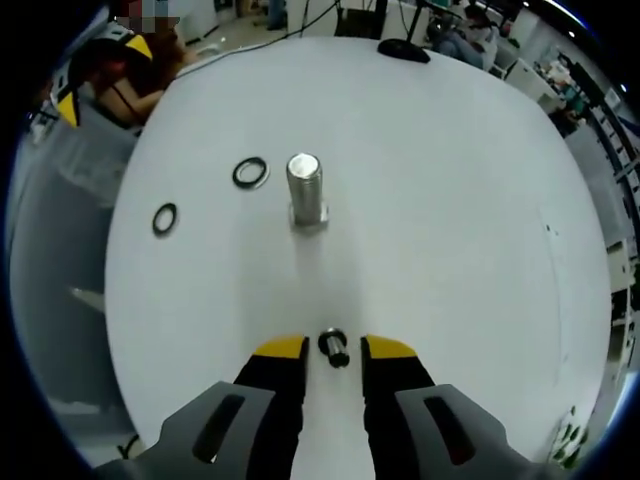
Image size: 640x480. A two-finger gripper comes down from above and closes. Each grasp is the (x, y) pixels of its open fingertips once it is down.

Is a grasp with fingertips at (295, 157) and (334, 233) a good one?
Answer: Yes

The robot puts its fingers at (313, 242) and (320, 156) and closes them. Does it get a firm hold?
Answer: Yes

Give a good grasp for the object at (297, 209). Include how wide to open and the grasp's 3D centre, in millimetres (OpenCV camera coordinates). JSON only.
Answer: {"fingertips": [[261, 192], [352, 190]], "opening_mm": 60, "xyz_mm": [-13, -35, 133]}

